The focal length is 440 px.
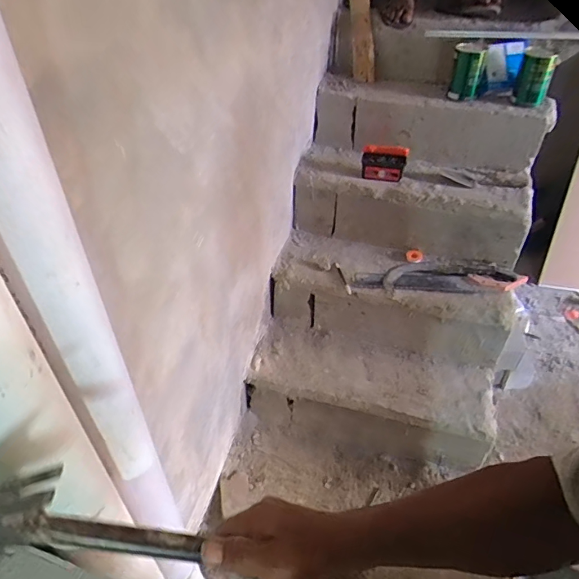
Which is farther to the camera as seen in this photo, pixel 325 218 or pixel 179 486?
pixel 325 218

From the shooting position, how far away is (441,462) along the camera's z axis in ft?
4.56

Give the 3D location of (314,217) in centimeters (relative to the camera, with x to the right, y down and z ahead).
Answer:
(8.7, -25.4, 156.7)

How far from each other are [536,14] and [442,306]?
923mm

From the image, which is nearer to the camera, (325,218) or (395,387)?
(395,387)

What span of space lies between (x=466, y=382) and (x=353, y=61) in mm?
1230

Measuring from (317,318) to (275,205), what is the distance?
418mm

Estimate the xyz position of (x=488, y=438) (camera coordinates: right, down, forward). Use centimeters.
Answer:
(57.6, 43.2, 128.3)

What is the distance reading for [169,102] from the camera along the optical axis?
693 millimetres

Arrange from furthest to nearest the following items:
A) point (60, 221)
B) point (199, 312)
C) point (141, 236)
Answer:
point (199, 312) > point (141, 236) > point (60, 221)

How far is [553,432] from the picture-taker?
154.8 centimetres

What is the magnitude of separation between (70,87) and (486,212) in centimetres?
119.5

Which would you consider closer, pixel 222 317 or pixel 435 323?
pixel 222 317

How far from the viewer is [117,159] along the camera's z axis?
594mm

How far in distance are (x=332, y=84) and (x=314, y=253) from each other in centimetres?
63.6

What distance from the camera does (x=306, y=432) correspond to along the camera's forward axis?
4.924 feet

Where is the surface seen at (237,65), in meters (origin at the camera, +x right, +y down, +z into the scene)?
(-0.109, -0.467, 0.924)

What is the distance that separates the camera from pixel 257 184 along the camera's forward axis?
1189 mm

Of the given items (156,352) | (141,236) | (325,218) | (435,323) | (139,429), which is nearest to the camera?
(139,429)

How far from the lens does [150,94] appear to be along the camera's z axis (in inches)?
25.45

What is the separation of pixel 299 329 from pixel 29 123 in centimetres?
128.0

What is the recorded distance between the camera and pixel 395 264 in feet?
4.95

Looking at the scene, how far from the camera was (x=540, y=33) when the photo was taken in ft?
4.43
